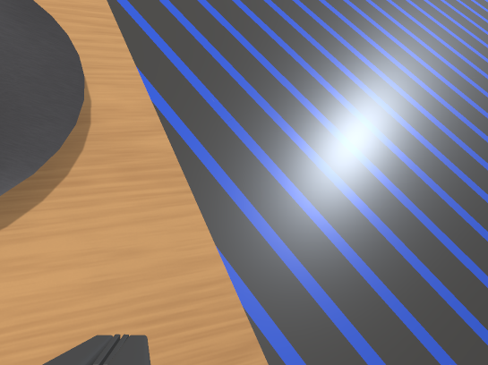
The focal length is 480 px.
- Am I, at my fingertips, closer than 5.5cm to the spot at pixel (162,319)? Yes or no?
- no
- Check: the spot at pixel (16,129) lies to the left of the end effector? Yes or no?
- yes
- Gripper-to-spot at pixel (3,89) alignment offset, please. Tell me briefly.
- I'd say 9.4cm left and 10.3cm up.
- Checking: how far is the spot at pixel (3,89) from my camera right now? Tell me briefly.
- 26.4cm or so.
